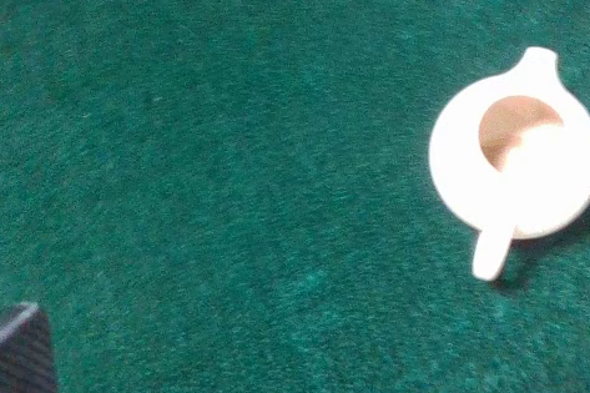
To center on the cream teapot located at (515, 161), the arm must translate right.
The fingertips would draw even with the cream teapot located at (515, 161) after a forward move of 29.8 centimetres.
